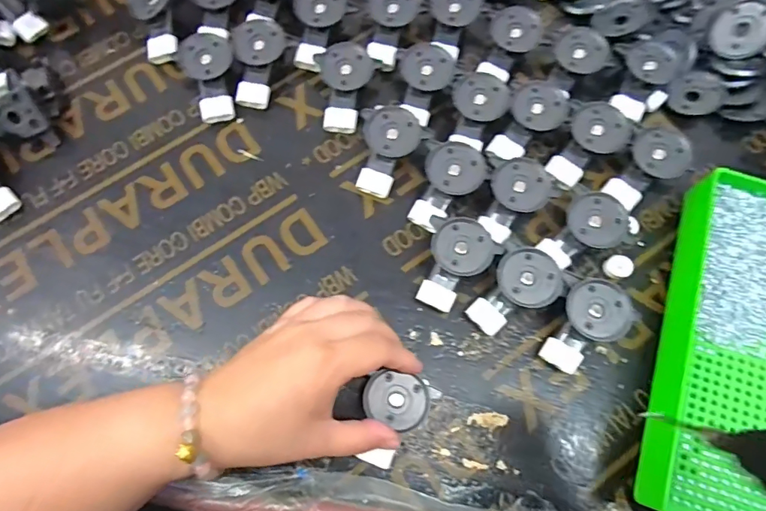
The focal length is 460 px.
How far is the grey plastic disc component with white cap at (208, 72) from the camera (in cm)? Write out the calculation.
Endpoints: (205, 33), (209, 124)
Real size: about 7.6 cm
Apparent size = sqrt((209 - 205)^2 + (124 - 33)^2) = 91 px
Depth = focal length * real size / apparent size = 460 * 7.6 / 91 = 38.4 cm
